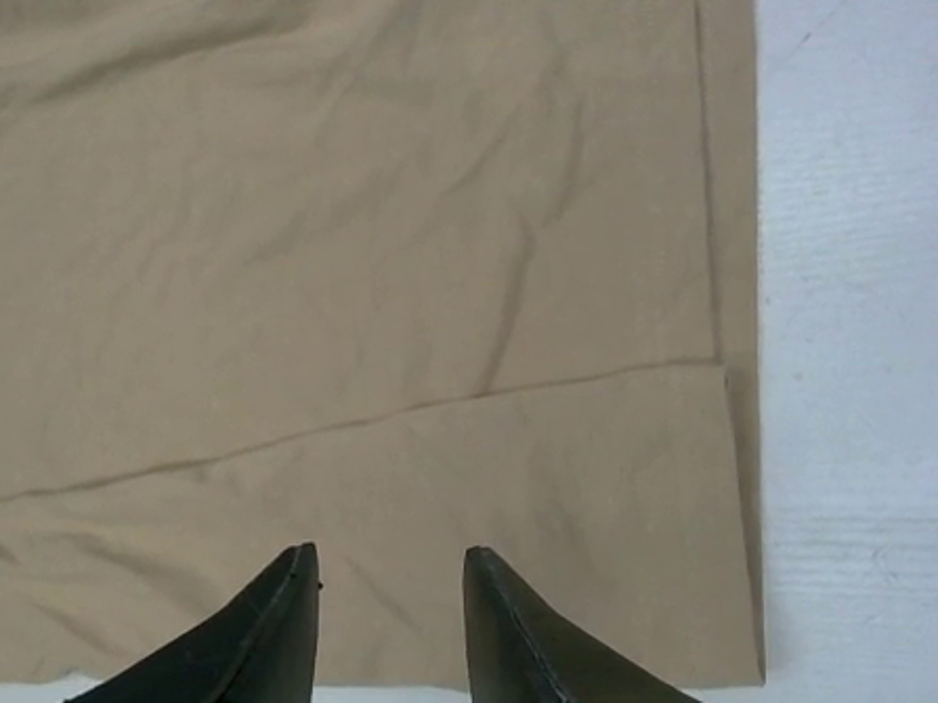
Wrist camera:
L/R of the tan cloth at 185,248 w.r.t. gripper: Left.
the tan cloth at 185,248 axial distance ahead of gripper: 208mm.
